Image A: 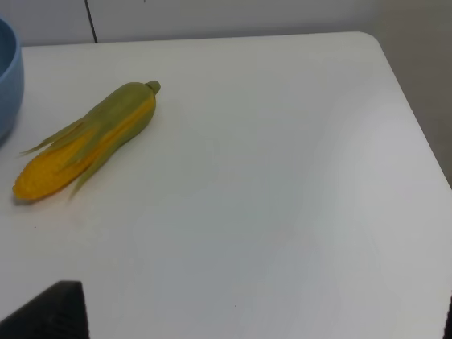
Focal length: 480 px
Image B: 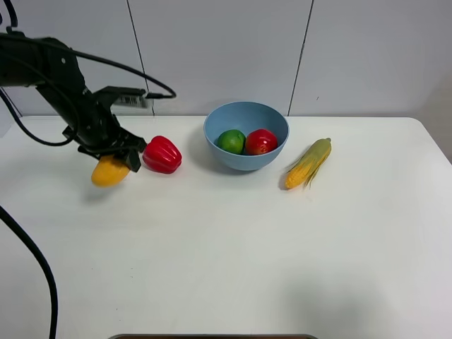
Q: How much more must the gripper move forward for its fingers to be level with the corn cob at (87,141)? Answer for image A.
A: Roughly 15 inches
